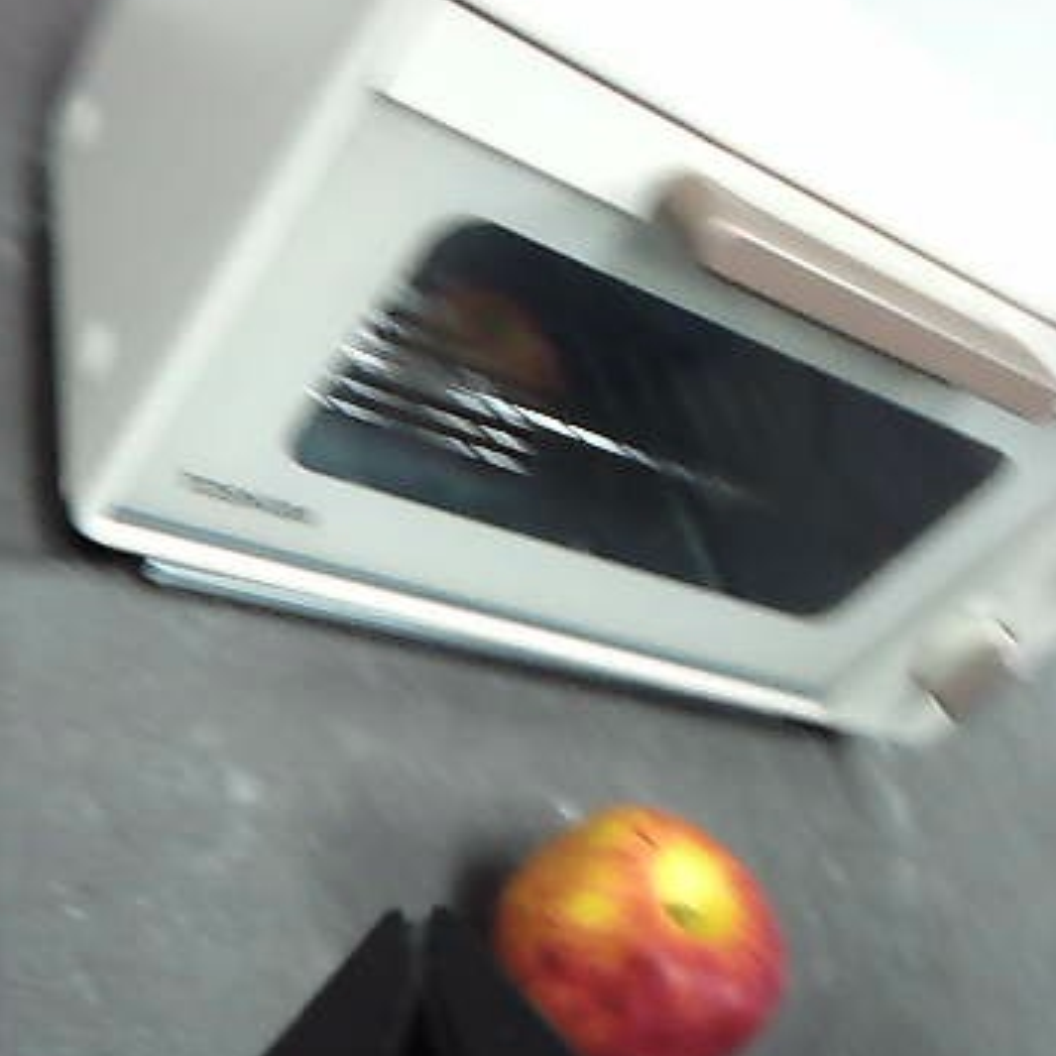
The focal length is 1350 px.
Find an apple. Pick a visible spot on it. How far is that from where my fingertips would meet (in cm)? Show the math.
Where the fingertips would meet: pixel (432, 944), depth ~ 12.3 cm
Apple: pixel (638, 941), depth ~ 34.6 cm
Ahead = object depth - fingertip depth = 34.6 - 12.3 = 22.3 cm
Right of the fingertips ~ 5.5 cm
Down from the fingertips ~ 5.3 cm
Straight-line distance = sqrt(ahead**2 + right**2 + down**2) = sqrt(22.3**2 + 5.5**2 + 5.3**2) = 23.6 cm
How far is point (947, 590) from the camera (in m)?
0.484
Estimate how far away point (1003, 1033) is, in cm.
51.5
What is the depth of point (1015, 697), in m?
0.717
